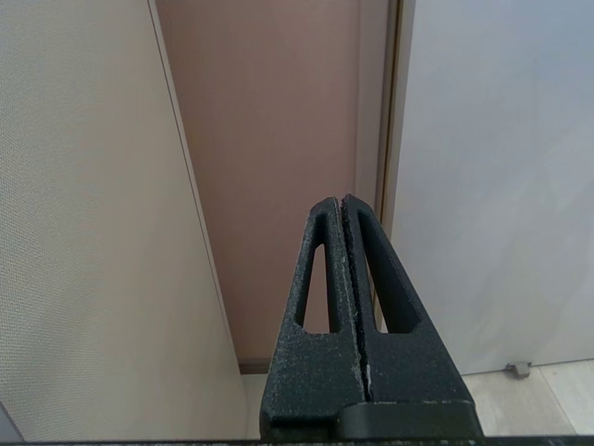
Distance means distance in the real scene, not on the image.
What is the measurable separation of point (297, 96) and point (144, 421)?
46.3 centimetres

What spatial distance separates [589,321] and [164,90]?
88.2 centimetres

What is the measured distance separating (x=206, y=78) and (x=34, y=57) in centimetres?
37.8

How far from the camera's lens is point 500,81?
1.664 feet

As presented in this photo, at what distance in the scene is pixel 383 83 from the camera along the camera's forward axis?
0.556 meters

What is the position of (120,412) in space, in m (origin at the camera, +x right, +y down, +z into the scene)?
(-0.131, 0.141, 0.295)

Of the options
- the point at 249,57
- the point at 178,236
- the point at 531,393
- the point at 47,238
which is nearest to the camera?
the point at 47,238

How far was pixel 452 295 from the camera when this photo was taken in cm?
72.9

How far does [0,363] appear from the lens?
184mm

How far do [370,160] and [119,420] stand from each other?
0.481 meters

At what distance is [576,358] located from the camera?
2.811ft

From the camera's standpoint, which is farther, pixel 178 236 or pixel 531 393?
pixel 531 393

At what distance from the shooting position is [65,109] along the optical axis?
254mm

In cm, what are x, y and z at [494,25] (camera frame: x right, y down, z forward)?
(23.3, -23.4, 47.0)

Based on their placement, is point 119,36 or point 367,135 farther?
point 367,135

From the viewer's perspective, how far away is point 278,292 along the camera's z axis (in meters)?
0.827

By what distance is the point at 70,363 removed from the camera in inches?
9.36

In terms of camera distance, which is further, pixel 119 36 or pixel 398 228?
pixel 398 228

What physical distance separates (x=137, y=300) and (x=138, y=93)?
7.56 inches

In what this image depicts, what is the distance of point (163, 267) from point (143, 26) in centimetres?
24.5

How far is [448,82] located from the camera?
20.07 inches

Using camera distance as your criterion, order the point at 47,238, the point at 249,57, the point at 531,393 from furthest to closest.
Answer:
the point at 531,393 > the point at 249,57 > the point at 47,238

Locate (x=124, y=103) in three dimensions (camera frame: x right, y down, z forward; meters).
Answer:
(-0.148, -0.102, 0.345)
